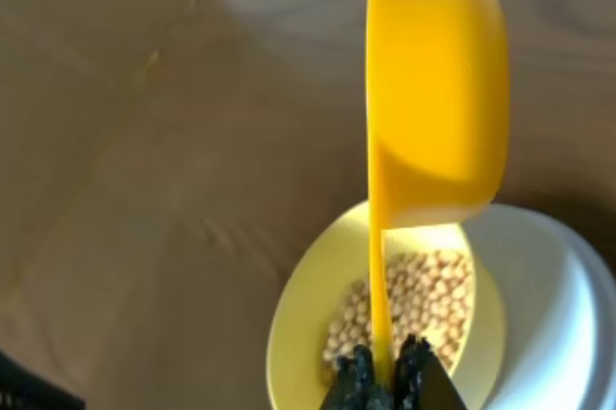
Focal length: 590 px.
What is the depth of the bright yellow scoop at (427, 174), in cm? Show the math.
Physical size ≈ 2.8 cm
Endpoints: (369, 174), (502, 174)
Apparent size = 502 - 369 = 133 px
Distance = focal length * physical size / apparent size = 590 * 2.8 / 133 = 12.4 cm
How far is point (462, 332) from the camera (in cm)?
24.9
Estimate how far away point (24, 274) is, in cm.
84.5
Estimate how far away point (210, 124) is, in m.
0.672
